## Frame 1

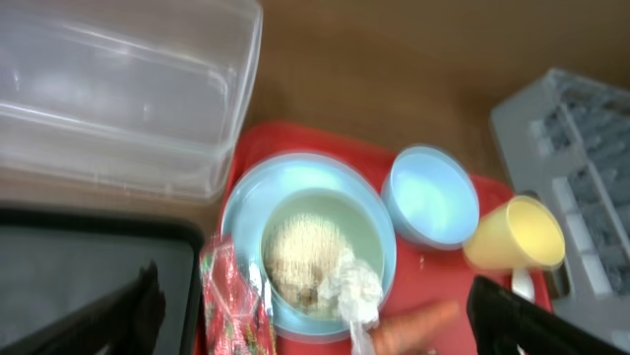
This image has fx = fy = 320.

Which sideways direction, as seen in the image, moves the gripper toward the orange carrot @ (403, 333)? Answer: Right
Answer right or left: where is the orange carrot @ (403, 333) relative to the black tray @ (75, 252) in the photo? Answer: Right
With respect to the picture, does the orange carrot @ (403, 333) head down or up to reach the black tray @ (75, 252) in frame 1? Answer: Up
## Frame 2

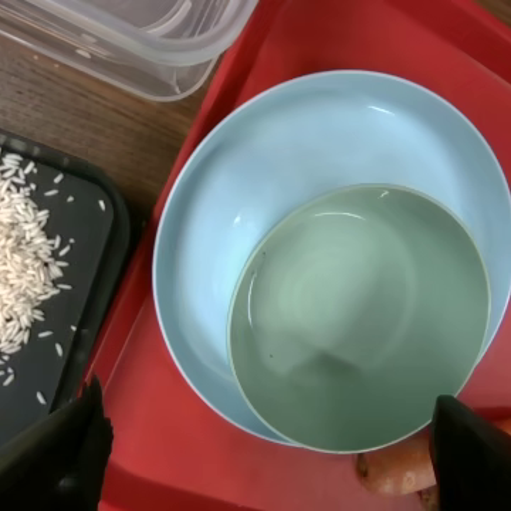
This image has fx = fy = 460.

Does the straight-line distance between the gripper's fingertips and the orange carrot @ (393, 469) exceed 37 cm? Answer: No
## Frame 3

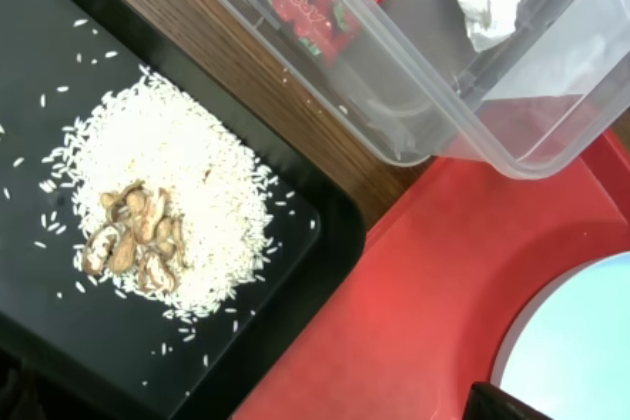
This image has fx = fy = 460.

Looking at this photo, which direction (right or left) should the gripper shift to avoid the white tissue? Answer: Left
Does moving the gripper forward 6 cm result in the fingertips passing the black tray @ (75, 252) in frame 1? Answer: No
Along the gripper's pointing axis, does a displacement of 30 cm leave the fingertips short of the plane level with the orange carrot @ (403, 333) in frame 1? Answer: No
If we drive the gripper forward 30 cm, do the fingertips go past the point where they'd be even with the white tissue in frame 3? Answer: Yes
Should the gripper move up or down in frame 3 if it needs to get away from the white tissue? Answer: Down
